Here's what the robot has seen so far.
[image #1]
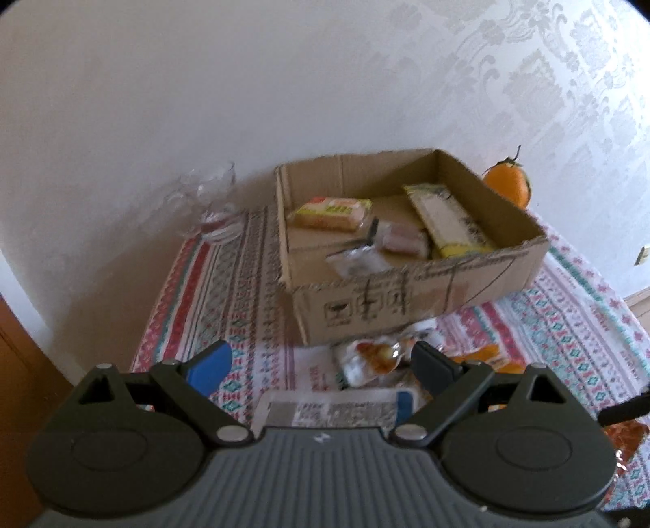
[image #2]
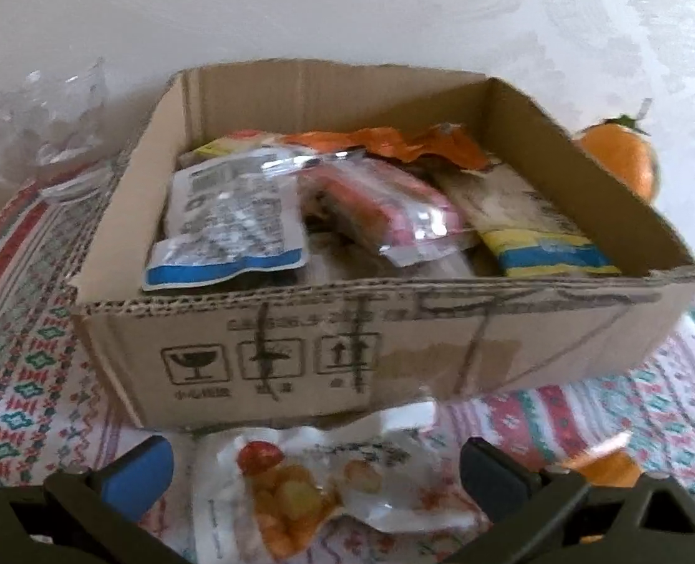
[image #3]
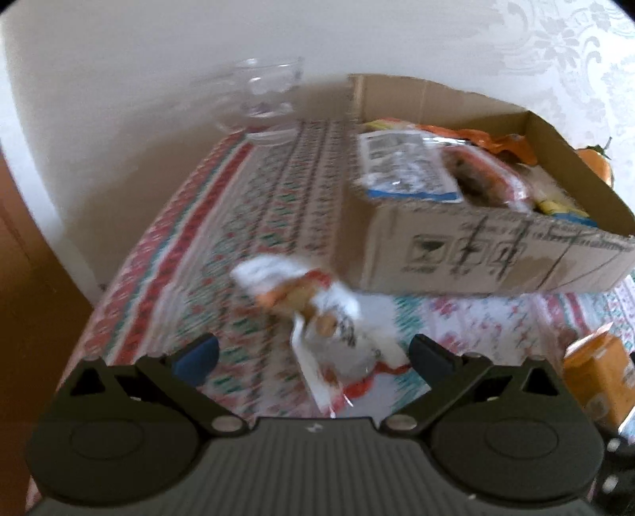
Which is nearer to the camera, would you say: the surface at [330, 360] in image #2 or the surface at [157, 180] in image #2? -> I'd say the surface at [330, 360] in image #2.
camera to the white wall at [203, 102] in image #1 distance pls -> I'd say 34.5 centimetres.
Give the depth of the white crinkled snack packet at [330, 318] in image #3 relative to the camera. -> The camera is 15.2 centimetres from the white crinkled snack packet at [330, 318] in image #3.
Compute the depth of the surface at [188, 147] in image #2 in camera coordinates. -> Its depth is about 32.7 centimetres.
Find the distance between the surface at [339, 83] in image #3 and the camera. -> Maybe 31.3 centimetres.
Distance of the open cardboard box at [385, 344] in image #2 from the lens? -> 14.8 centimetres or so.
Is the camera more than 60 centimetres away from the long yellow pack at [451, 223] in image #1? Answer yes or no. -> no
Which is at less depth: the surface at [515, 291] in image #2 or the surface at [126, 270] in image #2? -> It looks like the surface at [515, 291] in image #2 is nearer.
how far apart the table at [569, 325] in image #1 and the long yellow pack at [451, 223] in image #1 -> I get 18.1 centimetres.
